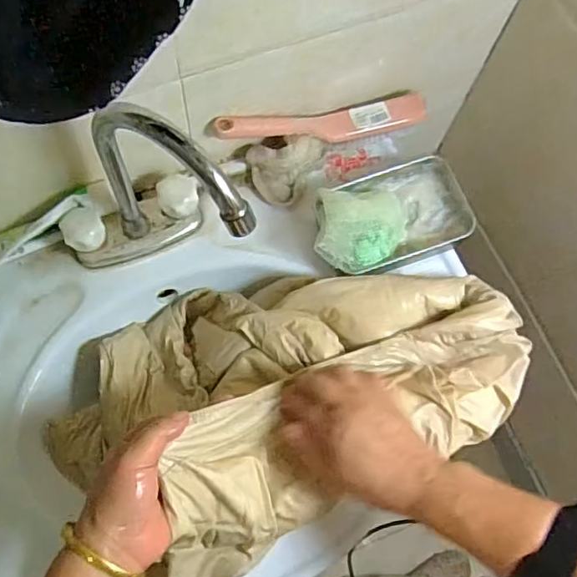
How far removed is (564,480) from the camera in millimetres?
823

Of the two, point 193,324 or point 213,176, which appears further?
point 193,324

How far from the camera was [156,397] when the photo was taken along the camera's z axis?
557 millimetres

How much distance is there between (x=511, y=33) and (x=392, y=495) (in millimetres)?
527

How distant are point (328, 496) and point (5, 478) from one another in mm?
302

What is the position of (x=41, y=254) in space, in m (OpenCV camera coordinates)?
(-0.264, -0.036, 0.601)

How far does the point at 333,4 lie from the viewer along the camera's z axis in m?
0.51

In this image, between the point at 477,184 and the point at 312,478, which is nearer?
the point at 312,478

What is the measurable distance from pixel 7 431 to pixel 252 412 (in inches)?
9.91

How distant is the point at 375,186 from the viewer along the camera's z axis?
608 mm

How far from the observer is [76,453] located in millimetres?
548

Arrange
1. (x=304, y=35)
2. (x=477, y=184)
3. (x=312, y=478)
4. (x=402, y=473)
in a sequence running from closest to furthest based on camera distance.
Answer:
(x=402, y=473) < (x=312, y=478) < (x=304, y=35) < (x=477, y=184)

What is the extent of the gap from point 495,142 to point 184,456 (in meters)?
0.57

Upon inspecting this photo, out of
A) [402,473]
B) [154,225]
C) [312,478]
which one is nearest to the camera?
[402,473]

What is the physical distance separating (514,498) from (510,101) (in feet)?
1.64

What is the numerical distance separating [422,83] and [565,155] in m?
0.18

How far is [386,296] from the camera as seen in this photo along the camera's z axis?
538 mm

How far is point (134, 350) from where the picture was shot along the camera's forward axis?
0.59 meters

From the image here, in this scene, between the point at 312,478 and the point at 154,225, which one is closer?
the point at 312,478

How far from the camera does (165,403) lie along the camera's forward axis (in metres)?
0.55

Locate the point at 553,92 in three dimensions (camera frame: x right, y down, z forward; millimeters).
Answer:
(279, -206, 636)

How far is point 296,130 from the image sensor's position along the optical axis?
0.61 meters

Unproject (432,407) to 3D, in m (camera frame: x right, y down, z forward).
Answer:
(0.124, 0.104, 0.492)
